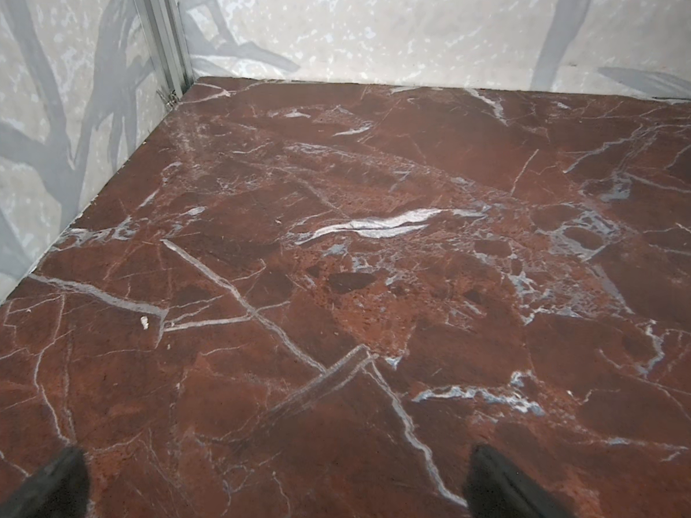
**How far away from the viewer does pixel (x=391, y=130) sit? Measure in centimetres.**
About 33.7 cm.

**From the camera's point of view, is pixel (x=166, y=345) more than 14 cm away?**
Yes.

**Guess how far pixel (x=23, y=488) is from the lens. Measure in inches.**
About 2.7 in.

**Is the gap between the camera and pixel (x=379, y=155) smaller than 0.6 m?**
Yes.

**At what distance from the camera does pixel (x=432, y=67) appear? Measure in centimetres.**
About 41.2 cm.

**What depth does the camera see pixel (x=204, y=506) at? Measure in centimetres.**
About 15.7 cm.

